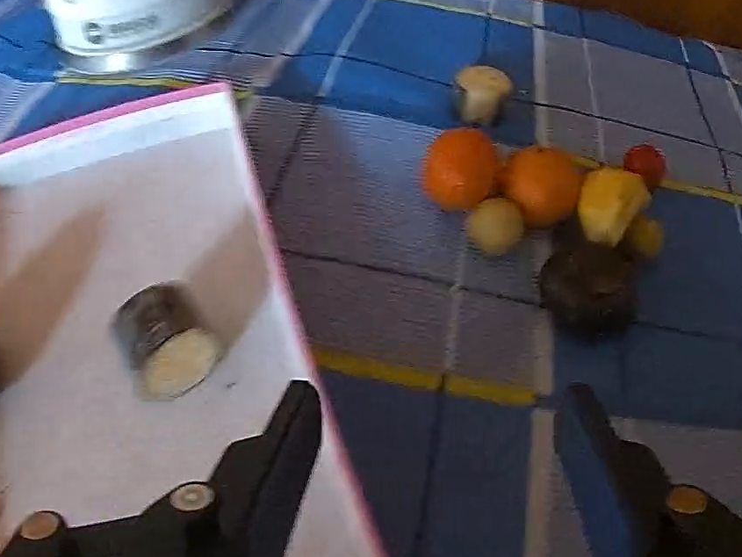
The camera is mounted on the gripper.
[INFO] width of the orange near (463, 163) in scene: 35 mm
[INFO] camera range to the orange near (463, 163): 246 mm
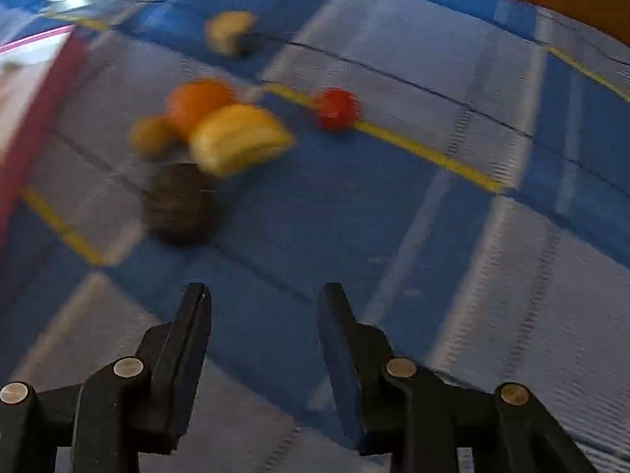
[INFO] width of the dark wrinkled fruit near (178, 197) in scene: 39 mm
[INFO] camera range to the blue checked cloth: 182 mm
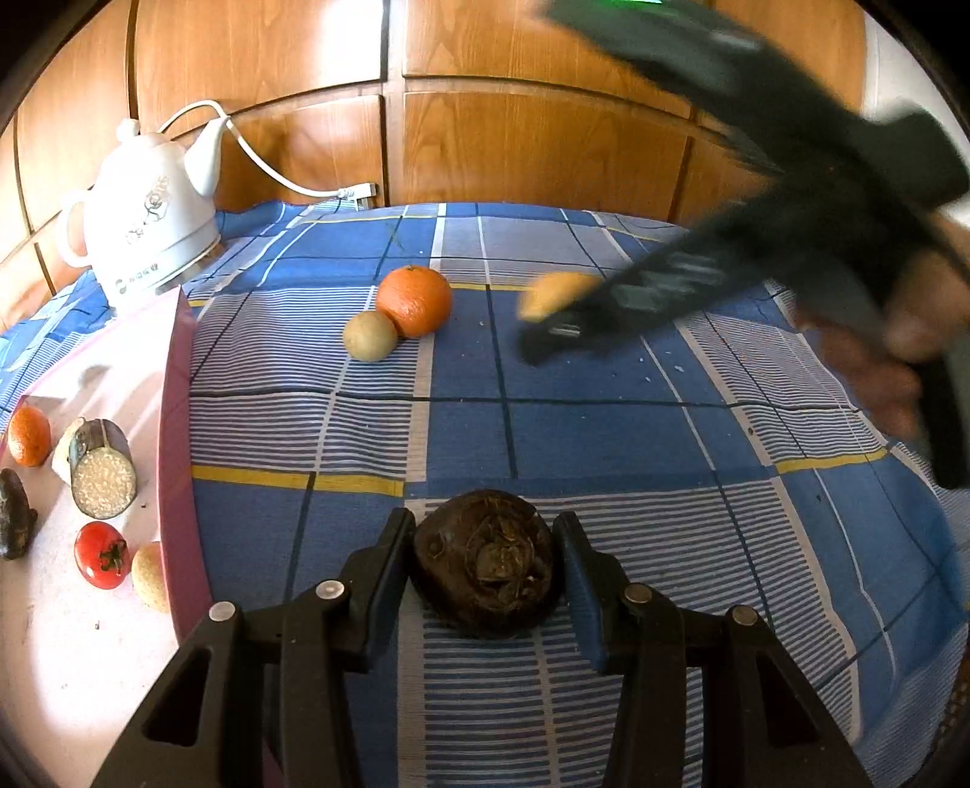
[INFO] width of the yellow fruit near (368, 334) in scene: 26 mm
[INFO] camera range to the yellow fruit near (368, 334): 166 mm
